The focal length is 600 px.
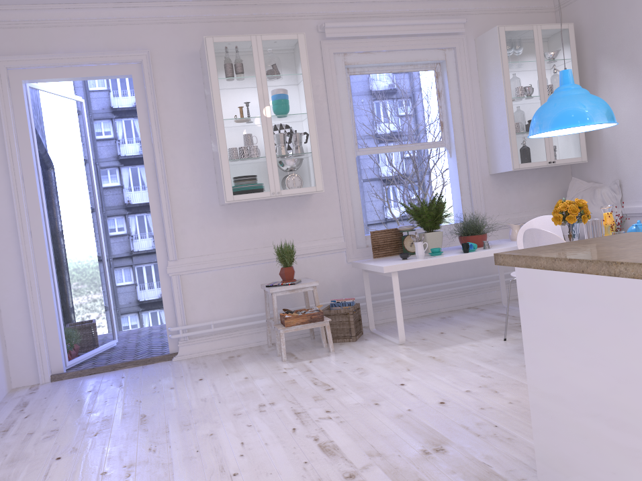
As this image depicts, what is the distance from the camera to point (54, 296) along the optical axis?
486 cm

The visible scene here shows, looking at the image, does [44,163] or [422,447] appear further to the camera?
[44,163]

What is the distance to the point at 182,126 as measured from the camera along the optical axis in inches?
196

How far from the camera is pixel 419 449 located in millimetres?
2598

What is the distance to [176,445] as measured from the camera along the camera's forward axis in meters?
3.01

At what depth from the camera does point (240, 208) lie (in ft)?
16.8

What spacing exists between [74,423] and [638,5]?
534 cm

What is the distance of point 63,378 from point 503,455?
3.62 metres

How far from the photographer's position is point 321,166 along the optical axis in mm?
4915

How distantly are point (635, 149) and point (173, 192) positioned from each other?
4021 millimetres

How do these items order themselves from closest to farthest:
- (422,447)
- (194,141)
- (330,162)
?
(422,447) < (194,141) < (330,162)

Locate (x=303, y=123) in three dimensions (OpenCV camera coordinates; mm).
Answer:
(-140, -959, 4857)

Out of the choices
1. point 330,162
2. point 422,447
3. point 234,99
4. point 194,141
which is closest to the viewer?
point 422,447

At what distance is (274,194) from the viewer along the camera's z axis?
4.80 metres

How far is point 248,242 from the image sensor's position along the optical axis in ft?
16.9

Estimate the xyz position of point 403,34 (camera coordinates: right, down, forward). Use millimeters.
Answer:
(758, -1883, 5426)

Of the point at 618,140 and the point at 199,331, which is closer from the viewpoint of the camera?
the point at 199,331

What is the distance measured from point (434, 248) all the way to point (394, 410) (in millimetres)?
1940

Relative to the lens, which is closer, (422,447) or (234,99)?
(422,447)

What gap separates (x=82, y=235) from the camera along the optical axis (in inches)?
215

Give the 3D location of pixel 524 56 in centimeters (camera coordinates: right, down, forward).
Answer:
(186, -169, 542)

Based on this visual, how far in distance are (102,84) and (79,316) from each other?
391cm

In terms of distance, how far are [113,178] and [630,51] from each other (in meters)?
6.22
